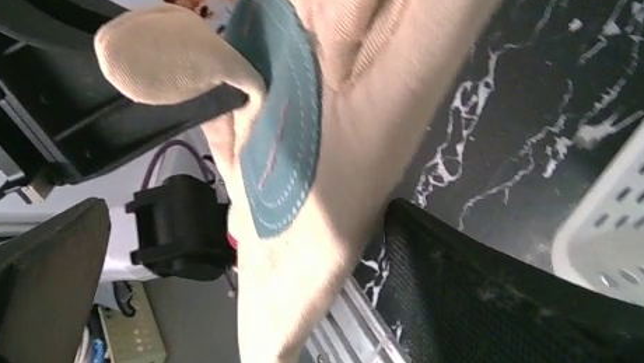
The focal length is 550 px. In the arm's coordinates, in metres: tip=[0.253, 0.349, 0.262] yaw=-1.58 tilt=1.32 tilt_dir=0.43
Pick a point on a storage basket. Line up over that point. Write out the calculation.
Storage basket: pixel (629, 243)
Where the gripper would land: (288, 210)
Gap right in the picture ≈ 0.006 m
Gap up in the picture ≈ -0.007 m
Picture right, in the arm's axes = (cos(yaw), sin(yaw)) = (cos(-1.58), sin(-1.58)) = (-0.009, -1.000)
Picture up, in the arm's axes = (-sin(yaw), cos(yaw)) = (1.000, -0.009)
Move = gap right × picture right + gap up × picture up = 0.006 × (-0.009, -1.000) + (-0.007) × (1.000, -0.009) = (-0.007, -0.006) m
New position = tip + move = (0.253, 0.349) + (-0.007, -0.006) = (0.246, 0.343) m
Length of the move = √((-0.007)² + (-0.006)²) = 0.009 m
Already lined up (within 0.02 m)? 0.009 < 0.02, so yes
